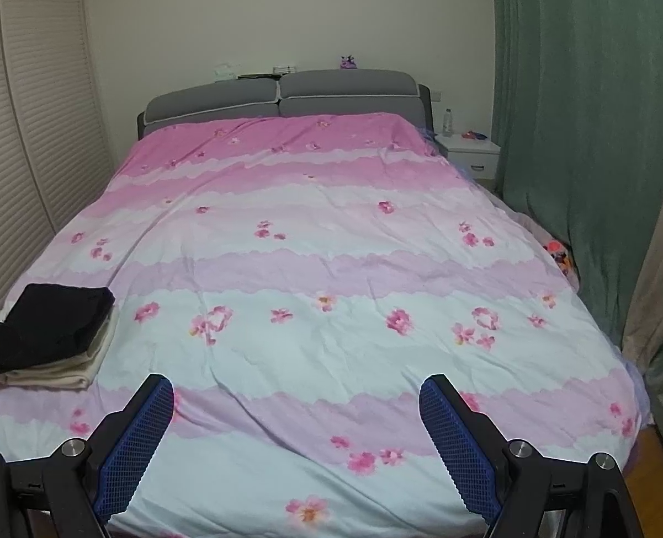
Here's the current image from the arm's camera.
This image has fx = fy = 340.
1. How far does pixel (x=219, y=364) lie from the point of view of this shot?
60.4cm.
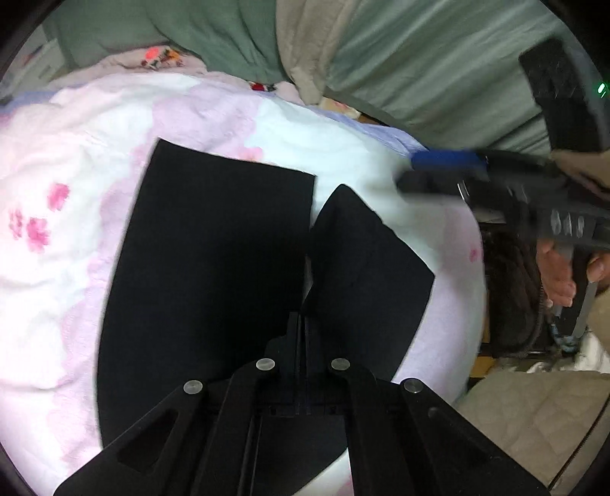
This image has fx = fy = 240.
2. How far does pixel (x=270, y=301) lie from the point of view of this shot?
21.1cm.
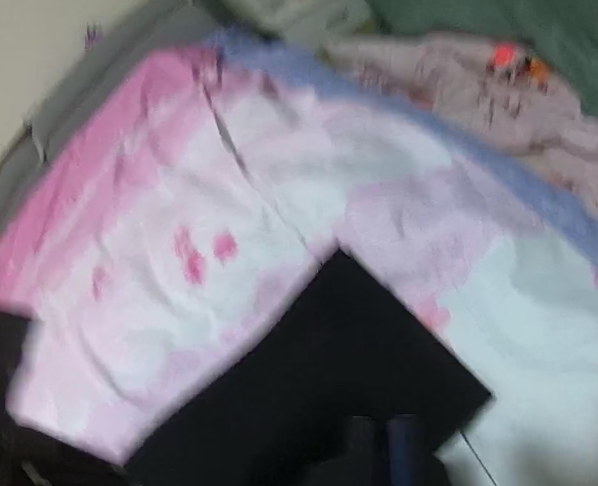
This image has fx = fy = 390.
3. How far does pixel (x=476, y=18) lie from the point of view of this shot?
104.2cm.
